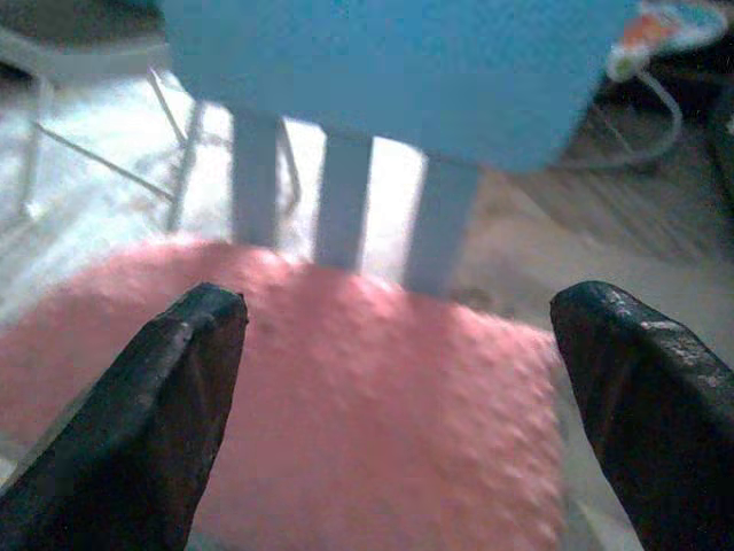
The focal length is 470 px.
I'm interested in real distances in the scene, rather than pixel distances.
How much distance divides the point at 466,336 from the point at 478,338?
1.1 cm

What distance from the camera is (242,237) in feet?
1.532

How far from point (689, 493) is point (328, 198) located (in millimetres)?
386

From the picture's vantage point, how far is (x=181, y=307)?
8.4 cm

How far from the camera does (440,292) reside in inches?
16.87

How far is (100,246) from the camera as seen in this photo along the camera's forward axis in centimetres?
94.4

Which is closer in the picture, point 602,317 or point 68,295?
point 602,317

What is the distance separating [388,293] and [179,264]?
0.173 meters

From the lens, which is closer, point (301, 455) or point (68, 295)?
point (301, 455)

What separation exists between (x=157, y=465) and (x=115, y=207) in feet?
3.696

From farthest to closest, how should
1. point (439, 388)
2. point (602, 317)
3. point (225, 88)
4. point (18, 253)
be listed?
1. point (18, 253)
2. point (225, 88)
3. point (439, 388)
4. point (602, 317)

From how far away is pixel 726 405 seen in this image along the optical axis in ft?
0.200

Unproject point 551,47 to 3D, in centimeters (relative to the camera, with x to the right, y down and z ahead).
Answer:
(12.6, -15.2, 31.2)

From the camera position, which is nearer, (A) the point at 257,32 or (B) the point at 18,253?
(A) the point at 257,32

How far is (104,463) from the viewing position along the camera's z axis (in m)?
0.054

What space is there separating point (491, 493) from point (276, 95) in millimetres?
338

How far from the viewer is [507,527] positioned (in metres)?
0.273

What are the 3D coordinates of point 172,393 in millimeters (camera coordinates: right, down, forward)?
(-28, 17, 66)

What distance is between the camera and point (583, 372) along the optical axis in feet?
0.299

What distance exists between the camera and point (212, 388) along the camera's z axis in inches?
3.25

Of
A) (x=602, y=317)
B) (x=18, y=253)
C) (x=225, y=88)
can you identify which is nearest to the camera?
(x=602, y=317)

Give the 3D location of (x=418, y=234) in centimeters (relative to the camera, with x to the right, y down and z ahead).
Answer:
(4.7, -3.3, 41.3)

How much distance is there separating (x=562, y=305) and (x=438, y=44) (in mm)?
288
